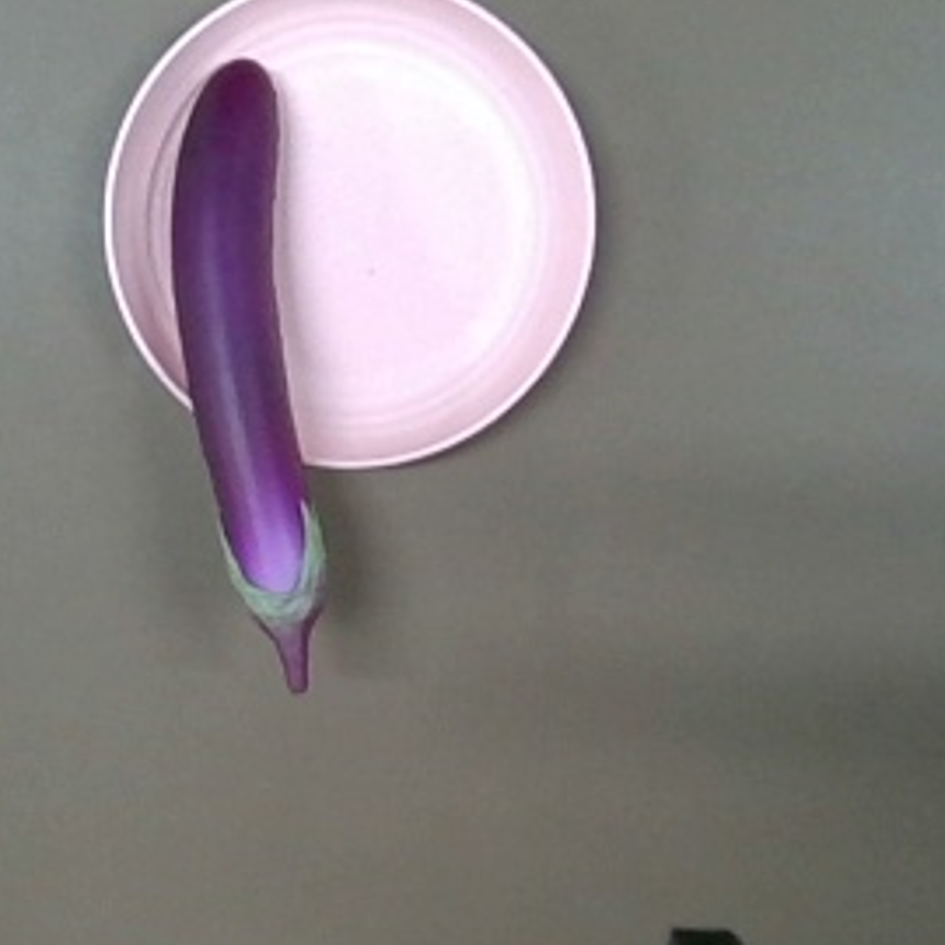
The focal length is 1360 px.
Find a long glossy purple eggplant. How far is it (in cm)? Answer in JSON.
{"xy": [229, 148], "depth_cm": 52.0}
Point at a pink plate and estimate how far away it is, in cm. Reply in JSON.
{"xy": [432, 218], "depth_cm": 56.6}
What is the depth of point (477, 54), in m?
0.544
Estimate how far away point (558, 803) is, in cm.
60.1
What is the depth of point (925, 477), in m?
0.579
